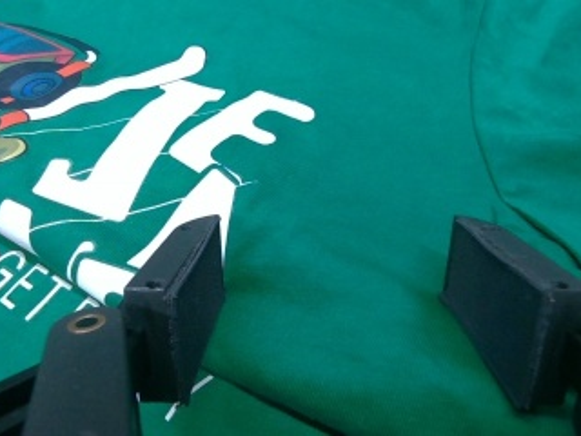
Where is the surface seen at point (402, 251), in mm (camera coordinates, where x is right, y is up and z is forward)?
(33, -10, 114)

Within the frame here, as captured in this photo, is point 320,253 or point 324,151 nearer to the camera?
point 320,253

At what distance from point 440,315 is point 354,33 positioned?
0.460 feet

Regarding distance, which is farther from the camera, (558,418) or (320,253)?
(320,253)

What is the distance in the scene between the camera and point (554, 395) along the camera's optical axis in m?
0.070

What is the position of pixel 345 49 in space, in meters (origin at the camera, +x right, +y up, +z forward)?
(0.025, 0.077, 0.179)

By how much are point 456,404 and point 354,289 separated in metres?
0.034

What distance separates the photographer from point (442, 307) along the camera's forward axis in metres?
0.097

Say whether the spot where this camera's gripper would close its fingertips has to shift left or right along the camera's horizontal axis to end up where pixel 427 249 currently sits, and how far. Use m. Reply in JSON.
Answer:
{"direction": "right", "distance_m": 0.028}

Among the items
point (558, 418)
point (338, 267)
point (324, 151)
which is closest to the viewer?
point (558, 418)

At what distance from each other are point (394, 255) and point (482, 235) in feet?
0.101

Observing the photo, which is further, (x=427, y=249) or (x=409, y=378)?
(x=427, y=249)

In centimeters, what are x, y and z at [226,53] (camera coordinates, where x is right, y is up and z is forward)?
(-2.9, 7.5, 18.1)

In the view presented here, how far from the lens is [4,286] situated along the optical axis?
0.106m

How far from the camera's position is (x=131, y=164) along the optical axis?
13.8 centimetres

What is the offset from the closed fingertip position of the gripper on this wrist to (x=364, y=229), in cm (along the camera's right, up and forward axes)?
(1.1, 0.3, 0.9)

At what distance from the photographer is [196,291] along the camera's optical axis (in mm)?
78

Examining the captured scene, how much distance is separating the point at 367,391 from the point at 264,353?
2.4 cm

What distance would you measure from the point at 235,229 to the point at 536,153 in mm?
112

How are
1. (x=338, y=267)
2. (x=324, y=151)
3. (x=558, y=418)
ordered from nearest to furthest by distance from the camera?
(x=558, y=418)
(x=338, y=267)
(x=324, y=151)

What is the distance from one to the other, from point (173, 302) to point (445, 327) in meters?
0.064

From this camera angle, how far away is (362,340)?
3.61 inches

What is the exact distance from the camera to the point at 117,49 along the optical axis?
0.184 meters

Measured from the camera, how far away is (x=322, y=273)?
106 mm

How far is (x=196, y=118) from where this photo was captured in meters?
0.161

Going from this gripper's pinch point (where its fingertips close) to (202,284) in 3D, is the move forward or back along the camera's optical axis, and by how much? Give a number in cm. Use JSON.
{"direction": "back", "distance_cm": 3.1}

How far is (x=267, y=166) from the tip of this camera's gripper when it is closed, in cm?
4.3
